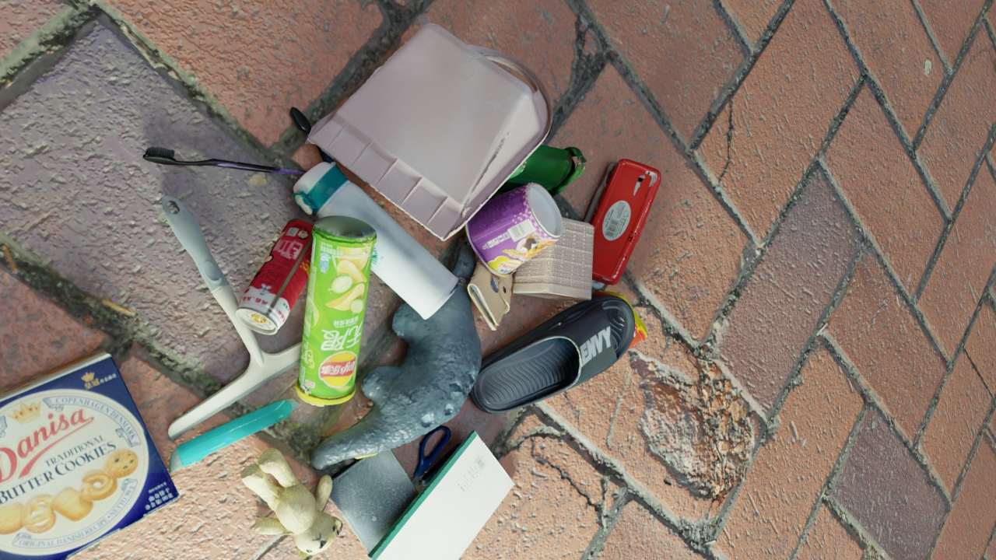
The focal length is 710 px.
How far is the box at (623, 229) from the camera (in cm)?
111.8
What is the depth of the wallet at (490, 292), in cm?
98.3
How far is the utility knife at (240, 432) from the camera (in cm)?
83.9
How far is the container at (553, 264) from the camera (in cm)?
103.4
